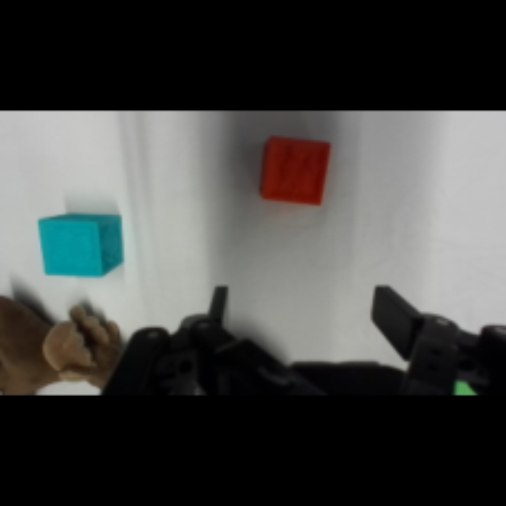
Would a 77 millimetres slot accommodate the red cube at (x=294, y=170) widthwise?
1. No 2. Yes
Answer: 2.
depth from camera for the red cube at (x=294, y=170)
1. 511 millimetres 2. 249 millimetres 3. 121 millimetres 4. 59 millimetres
Answer: 2.
If you measured straight from the red cube at (x=294, y=170) to the cyan cube at (x=80, y=245) with a ruler, what would you get?
1. 216 millimetres 2. 112 millimetres
Answer: 1.
